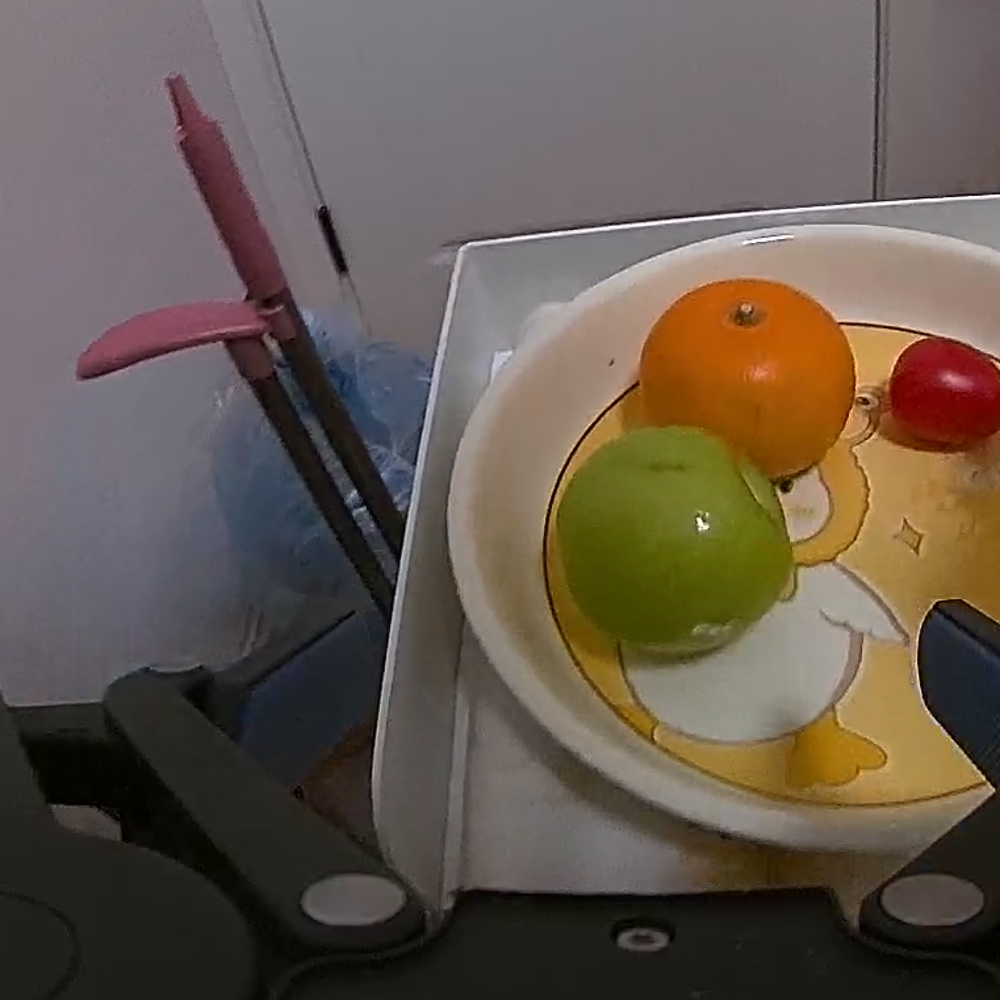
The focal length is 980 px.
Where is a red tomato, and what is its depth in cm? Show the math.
Position in the image: (953, 394)
Opposite edges: (934, 443), (966, 346)
Apparent span = √((966 - 934)² + (443 - 346)²) = 102 px
Physical span ≈ 2.9 cm
Distance from the camera = focal length · physical span / apparent span = 980 · 2.9 / 102 = 27.9 cm
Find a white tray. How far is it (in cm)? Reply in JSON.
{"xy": [477, 804], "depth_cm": 20.8}
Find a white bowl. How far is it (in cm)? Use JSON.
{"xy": [879, 276], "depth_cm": 30.8}
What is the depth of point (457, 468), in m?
0.24
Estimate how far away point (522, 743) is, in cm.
22.0
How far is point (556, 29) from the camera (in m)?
1.14
